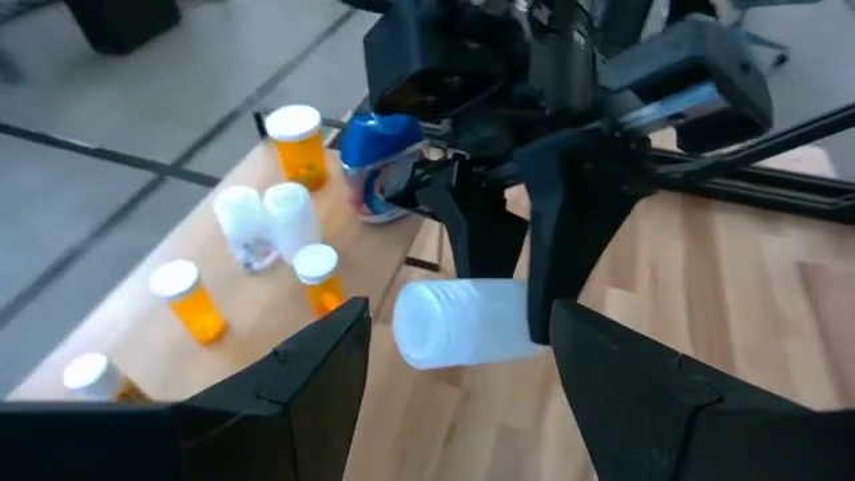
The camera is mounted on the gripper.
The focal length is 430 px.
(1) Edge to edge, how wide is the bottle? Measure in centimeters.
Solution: 3.5
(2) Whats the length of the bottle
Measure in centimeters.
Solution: 5.7
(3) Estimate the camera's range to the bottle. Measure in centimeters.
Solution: 17.1
